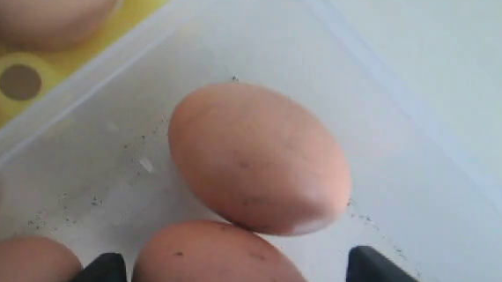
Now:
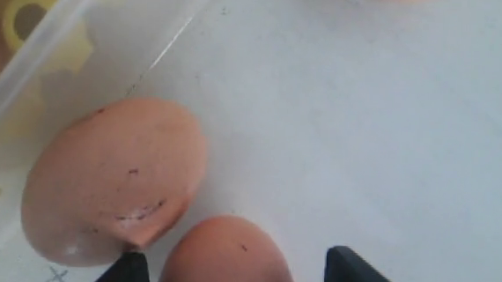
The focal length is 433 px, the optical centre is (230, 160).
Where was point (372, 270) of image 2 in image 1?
on the gripper
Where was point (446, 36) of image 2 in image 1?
[306, 245]
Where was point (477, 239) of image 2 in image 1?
out of view
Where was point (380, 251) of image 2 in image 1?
out of view
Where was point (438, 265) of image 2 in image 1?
out of view
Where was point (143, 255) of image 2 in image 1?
on the gripper
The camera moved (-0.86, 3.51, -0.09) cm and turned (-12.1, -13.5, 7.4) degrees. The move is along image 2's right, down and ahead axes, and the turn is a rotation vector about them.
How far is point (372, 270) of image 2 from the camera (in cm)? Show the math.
In image 1: it moves with the camera, so can't triangulate
Depth by eye ≈ 9.9 cm
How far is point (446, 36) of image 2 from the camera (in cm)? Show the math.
In image 1: (306, 245)
Lens distortion: small
Without the rotation = (306, 245) rotated by (12.1, 13.5, -7.4) degrees = (421, 137)
Disparity in y = 137 − 36 = 101 px
Pixels from centre = 137 − 160 = -23 px
Depth = (focal length × move down − pixels from centre × move ahead) ÷ disparity = (433 × 3.51 − (-23) × (-0.09)) ÷ 101 = (1519.83 − 2.07) ÷ 101 = 1517.76 ÷ 101 = 15.0 cm
